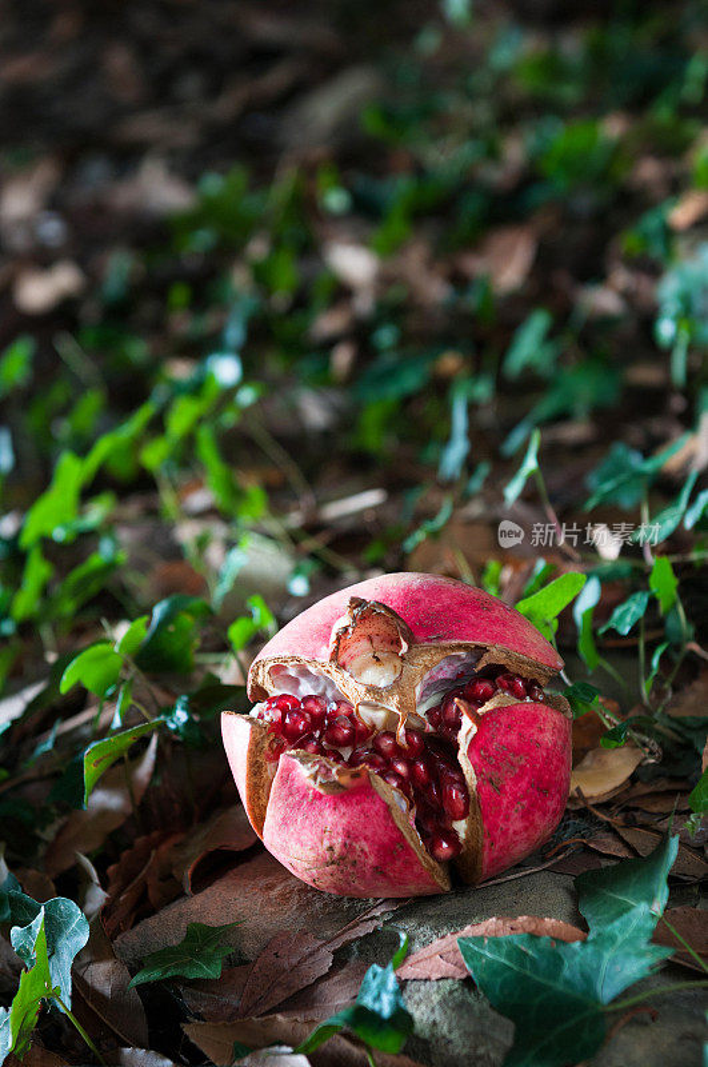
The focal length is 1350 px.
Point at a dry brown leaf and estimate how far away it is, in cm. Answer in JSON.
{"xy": [243, 908], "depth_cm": 37.6}
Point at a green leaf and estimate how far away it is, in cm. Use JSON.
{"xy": [371, 1012], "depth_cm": 30.2}
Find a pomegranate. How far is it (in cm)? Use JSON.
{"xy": [403, 739], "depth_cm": 35.2}
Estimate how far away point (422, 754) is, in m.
0.355
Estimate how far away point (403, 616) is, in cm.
35.4
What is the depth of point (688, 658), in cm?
43.9
